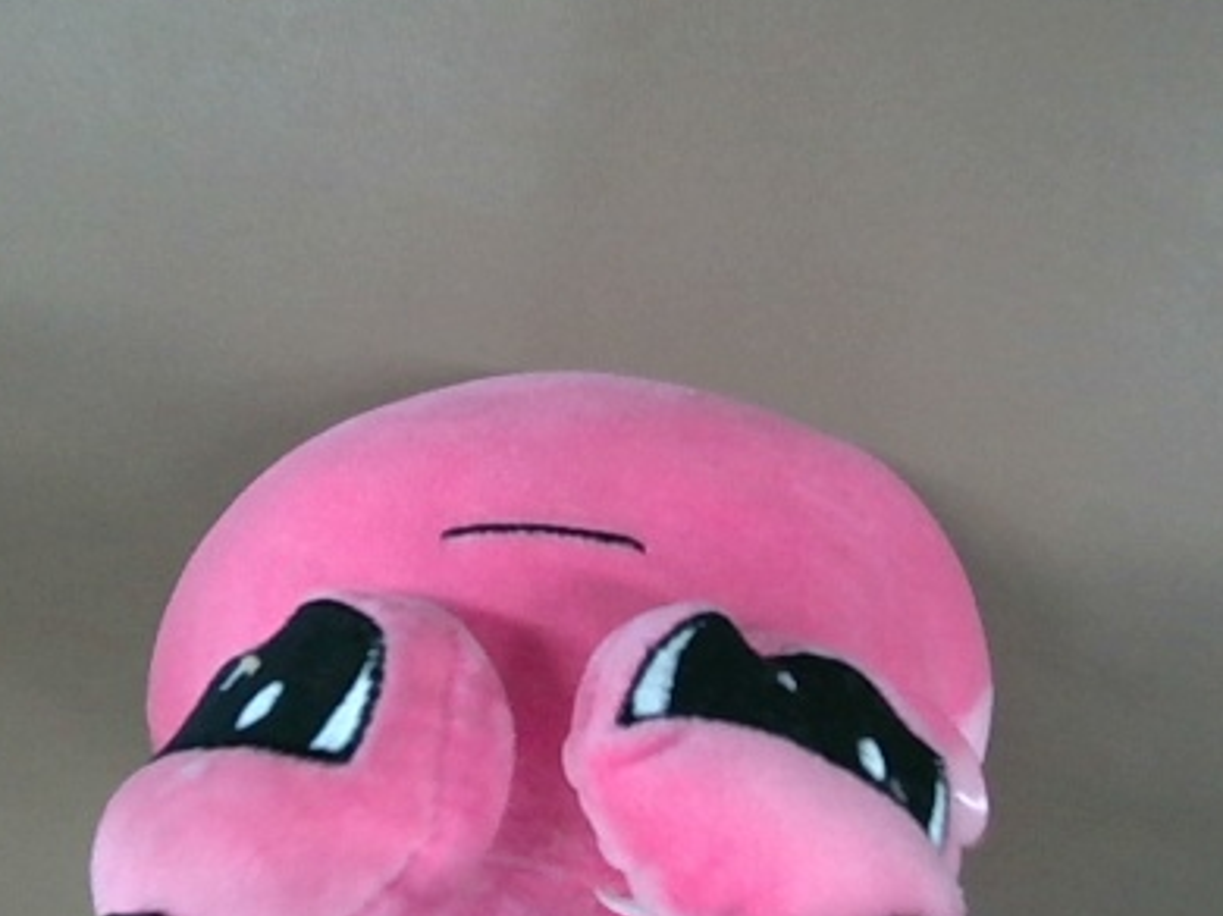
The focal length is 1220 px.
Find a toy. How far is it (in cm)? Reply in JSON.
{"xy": [653, 741], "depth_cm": 14.3}
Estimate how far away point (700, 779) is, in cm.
14.1
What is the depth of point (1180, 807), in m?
0.33
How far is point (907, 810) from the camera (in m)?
0.15
